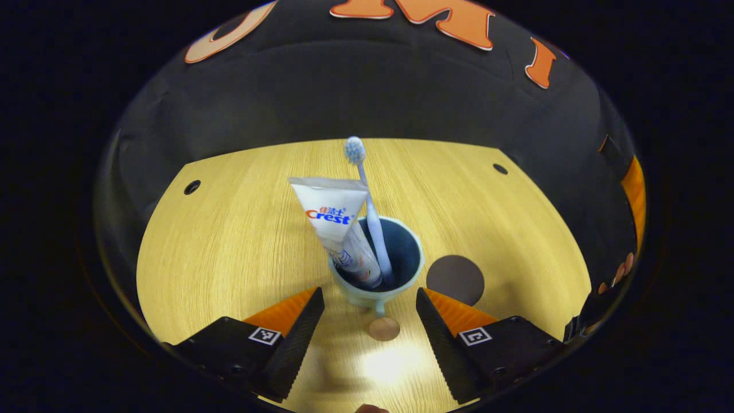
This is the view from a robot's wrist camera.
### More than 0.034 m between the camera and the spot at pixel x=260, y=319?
yes

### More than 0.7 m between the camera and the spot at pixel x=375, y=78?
no

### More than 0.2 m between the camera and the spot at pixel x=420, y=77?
yes

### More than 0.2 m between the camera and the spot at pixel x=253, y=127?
yes

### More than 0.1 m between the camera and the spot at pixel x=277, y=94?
yes

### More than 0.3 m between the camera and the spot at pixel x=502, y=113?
yes

